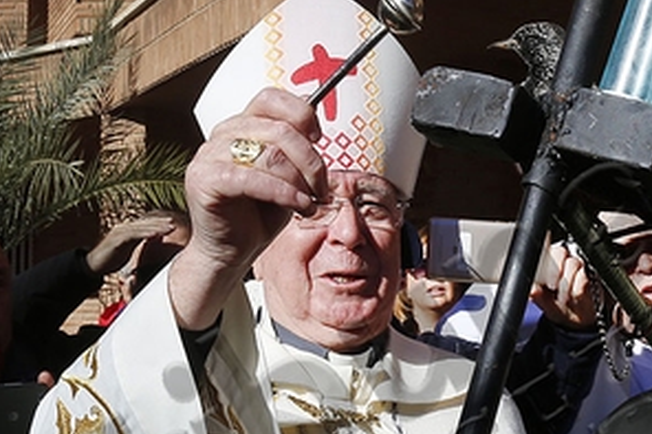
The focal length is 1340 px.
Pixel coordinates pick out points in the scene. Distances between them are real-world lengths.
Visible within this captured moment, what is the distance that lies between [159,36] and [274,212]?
373 inches

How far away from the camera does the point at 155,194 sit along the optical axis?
34.2ft

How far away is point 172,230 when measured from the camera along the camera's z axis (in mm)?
5772

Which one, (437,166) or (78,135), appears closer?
(437,166)

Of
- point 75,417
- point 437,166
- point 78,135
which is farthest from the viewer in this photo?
point 78,135

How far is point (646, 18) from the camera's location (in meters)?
1.13

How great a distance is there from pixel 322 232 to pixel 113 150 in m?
9.32

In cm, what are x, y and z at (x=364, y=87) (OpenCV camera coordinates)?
(8, -27, 283)

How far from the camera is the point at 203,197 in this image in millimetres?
1594

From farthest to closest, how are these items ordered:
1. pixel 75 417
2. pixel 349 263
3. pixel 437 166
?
pixel 437 166, pixel 349 263, pixel 75 417

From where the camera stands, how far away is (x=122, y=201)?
36.2 ft

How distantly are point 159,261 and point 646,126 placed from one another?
3.96 m

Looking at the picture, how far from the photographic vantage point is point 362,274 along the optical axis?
8.40 feet

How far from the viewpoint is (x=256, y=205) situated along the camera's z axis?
164 centimetres

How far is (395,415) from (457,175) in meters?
8.05

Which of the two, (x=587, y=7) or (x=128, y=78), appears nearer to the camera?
(x=587, y=7)

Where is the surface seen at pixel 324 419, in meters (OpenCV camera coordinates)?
(0.00, 0.37, 2.41)

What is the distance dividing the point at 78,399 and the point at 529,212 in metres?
0.94

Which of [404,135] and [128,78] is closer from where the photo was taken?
[404,135]

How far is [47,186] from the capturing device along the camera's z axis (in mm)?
10109

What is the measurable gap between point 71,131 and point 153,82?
1.81 metres

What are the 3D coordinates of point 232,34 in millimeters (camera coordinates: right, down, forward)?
(-620, -1222, 9203)

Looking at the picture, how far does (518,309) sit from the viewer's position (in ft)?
3.69
